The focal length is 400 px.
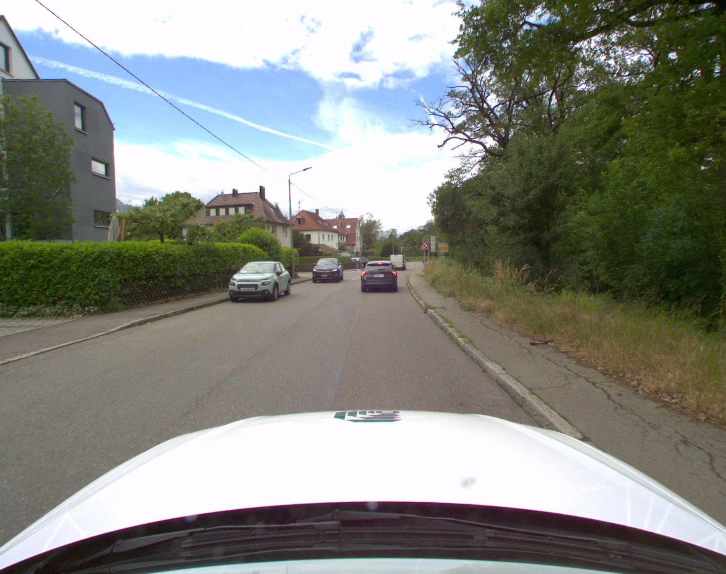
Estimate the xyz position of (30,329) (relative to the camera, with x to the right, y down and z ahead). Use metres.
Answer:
(-7.09, 0.87, 8.57)

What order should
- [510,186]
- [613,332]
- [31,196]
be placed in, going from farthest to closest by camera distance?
1. [31,196]
2. [510,186]
3. [613,332]

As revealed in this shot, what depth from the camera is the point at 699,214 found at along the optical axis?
11791mm

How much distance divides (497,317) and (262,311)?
672 centimetres

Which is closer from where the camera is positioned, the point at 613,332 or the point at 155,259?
the point at 613,332

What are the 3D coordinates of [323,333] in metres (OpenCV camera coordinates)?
(-0.85, 0.95, 8.57)

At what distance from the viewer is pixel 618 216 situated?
53.7 feet

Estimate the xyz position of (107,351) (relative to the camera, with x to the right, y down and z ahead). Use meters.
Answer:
(-4.44, 1.10, 7.02)

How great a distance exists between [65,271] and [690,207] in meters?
17.5

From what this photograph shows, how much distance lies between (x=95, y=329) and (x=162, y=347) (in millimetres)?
2670

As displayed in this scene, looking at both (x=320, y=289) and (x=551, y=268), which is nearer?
(x=551, y=268)

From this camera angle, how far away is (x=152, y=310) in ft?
37.4

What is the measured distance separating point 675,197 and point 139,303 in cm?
1714

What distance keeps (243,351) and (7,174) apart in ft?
57.3

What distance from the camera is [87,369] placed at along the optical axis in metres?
5.86

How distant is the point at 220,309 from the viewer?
12.5 metres

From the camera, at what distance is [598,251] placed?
18774 mm

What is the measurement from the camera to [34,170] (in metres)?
19.6

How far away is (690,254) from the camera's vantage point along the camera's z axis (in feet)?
40.3

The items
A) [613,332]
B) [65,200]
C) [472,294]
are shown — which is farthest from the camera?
[65,200]

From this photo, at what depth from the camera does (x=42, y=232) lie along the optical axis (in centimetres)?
1755

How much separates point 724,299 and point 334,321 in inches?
436

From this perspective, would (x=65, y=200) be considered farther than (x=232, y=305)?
Yes
